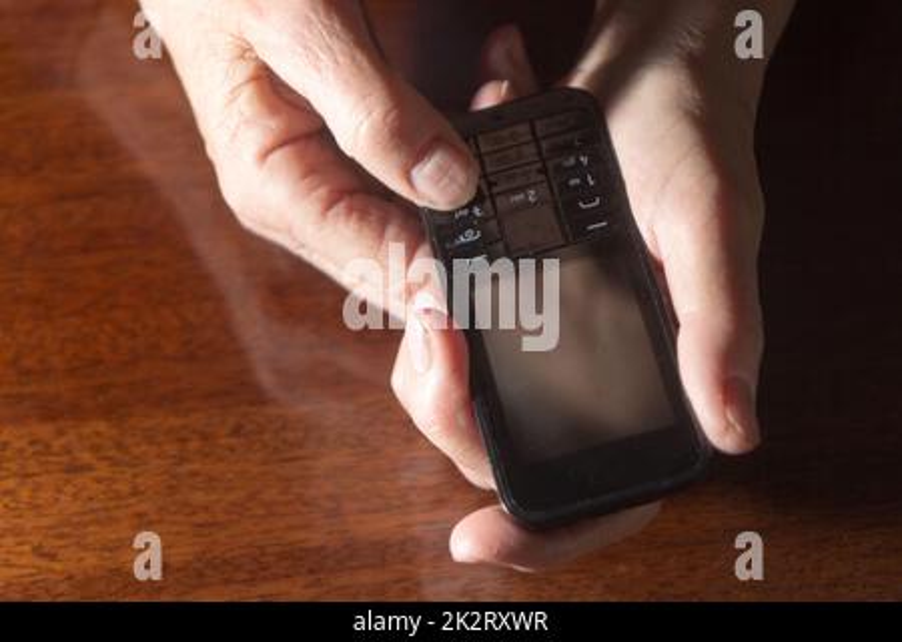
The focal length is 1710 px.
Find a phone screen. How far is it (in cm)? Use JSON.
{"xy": [580, 364], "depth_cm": 42.5}
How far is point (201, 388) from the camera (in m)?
0.449
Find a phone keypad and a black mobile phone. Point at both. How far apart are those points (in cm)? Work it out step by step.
Phone keypad: pixel (532, 191), depth ≈ 43.2 cm
Black mobile phone: pixel (602, 322), depth ≈ 42.6 cm
Difference in the image plane ≈ 3.7 cm
Depth difference = 43.2 - 42.6 = 0.6 cm
Straight-line distance = sqrt(difference in the image plane^2 + depth difference^2) = sqrt(3.7^2 + 0.6^2) = 3.7 cm
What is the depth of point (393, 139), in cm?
39.7
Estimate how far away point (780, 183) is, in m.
0.461
